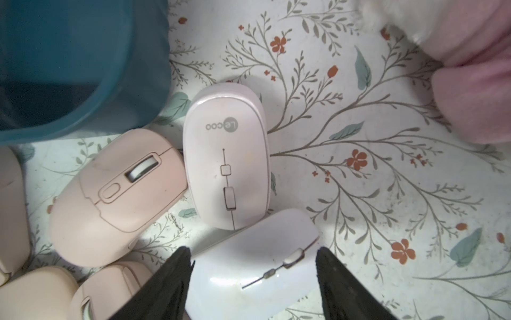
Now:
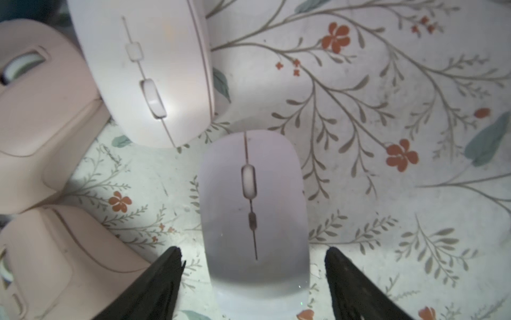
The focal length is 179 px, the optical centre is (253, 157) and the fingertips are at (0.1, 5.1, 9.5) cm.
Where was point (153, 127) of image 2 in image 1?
[223, 215]
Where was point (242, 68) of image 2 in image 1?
[287, 171]
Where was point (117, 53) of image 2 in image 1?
[212, 169]
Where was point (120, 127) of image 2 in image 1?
[196, 210]
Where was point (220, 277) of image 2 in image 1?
out of view
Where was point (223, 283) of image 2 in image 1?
out of view
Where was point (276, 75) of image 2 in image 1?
[312, 180]
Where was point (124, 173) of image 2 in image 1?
[184, 239]
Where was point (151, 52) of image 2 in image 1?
[236, 171]
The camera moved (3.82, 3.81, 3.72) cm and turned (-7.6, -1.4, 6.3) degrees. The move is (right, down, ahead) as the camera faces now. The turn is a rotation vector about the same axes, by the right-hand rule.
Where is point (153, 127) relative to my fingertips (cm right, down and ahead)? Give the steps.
Match in image 1: (223, 215)
Lens distortion: small
With the camera's turn undone = (223, 215) rotated by (7.6, 1.4, -6.3) degrees = (233, 192)
Shift in x = 233 - 153 = 80 px
Pixels from centre = 233 - 253 = -20 px
Depth = (focal length * move right - pixels from centre * move ahead) / shift = (179 * 3.82 - (-20) * 3.72) / 80 = (683.78 - (-74.4)) / 80 = 758.18 / 80 = 9.5 cm
Right of the camera = (x - centre x) * depth / focal length = (153 - 253) * 9.5 / 179 = -5.3 cm
Down from the camera = (y - centre y) * depth / focal length = (127 - 157) * 9.5 / 179 = -1.6 cm
Offset = (right, down, depth) - fingertips = (-5.3, -1.6, 9.5) - (0.1, 5.1, 9.5) = (-5.4, -6.7, 0.0) cm
Is that point where the fingertips would close? no
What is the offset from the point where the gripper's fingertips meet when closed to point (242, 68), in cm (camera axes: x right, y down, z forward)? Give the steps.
Match in image 1: (287, 171)
Lens distortion: small, but non-square pixels can throw off triangulation
Estimated depth ≈ 10.7 cm
Right of the camera ≈ -0.7 cm
Down from the camera ≈ -5.0 cm
Offset = (right, down, depth) - fingertips = (-0.7, -5.0, 10.7) - (0.1, 5.1, 9.5) = (-0.8, -10.1, 1.2) cm
Is that point where the fingertips would close? no
